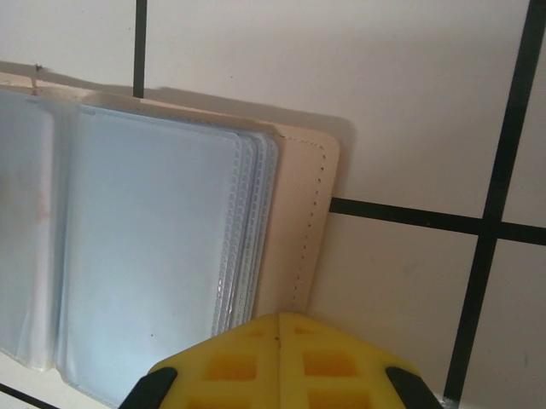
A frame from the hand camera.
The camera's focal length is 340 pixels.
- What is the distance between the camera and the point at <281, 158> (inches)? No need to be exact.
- 3 inches
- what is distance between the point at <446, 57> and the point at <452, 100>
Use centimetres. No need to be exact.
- 1 centimetre
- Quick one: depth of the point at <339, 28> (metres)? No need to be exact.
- 0.08 metres
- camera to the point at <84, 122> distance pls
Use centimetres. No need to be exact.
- 10 centimetres
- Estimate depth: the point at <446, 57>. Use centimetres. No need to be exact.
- 7 centimetres
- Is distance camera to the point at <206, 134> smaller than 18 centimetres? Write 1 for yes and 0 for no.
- 1
